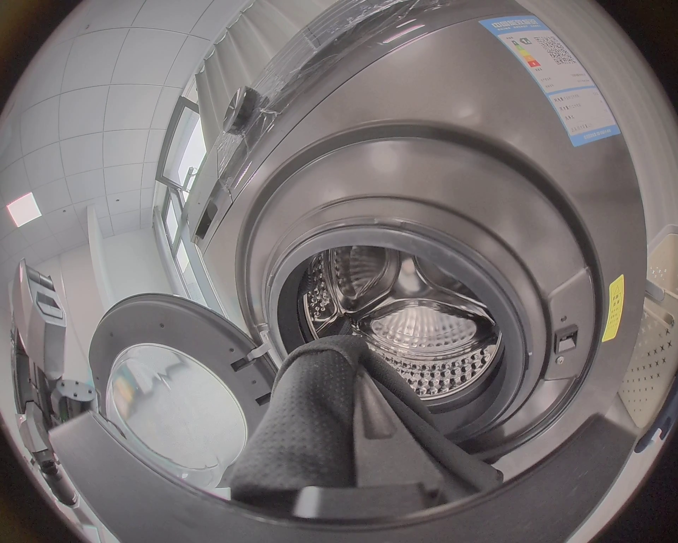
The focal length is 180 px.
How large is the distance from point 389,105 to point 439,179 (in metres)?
0.063

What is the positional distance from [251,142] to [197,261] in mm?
2799

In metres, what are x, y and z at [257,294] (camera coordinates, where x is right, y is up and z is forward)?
(-0.127, -0.036, 0.268)

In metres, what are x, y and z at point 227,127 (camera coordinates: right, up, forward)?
(-0.130, 0.167, 0.157)

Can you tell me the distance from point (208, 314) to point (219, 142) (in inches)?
10.78

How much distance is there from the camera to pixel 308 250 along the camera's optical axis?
18.1 cm

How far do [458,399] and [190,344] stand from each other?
0.424 m

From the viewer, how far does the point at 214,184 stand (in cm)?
21.4

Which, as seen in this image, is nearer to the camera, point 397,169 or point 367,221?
point 397,169

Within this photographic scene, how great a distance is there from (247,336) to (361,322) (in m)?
0.365

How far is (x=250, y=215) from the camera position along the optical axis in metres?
0.209

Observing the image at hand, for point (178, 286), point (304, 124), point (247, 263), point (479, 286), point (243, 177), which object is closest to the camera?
point (479, 286)

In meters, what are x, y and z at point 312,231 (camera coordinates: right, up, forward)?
(-0.026, 0.038, 0.174)

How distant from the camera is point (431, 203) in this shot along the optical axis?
11.7cm

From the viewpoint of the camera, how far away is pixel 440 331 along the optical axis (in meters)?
0.432

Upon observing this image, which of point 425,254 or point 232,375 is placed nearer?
point 425,254

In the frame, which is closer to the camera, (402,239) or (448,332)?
(402,239)

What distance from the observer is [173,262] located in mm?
2698

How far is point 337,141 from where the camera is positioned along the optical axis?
12.8cm

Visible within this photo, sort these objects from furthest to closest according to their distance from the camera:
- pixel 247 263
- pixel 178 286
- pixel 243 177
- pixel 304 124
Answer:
pixel 178 286 > pixel 247 263 > pixel 243 177 > pixel 304 124

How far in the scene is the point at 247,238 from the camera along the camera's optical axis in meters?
0.230

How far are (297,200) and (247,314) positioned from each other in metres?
0.234

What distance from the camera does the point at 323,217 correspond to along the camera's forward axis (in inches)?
6.51
